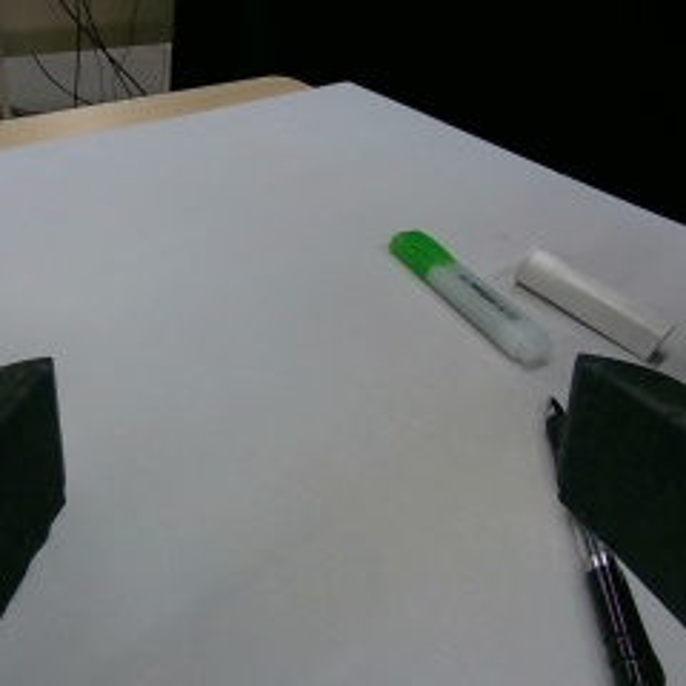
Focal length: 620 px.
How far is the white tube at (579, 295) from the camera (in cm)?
33.9
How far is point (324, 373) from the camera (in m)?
0.307
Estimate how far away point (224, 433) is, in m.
0.268
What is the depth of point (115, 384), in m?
0.281
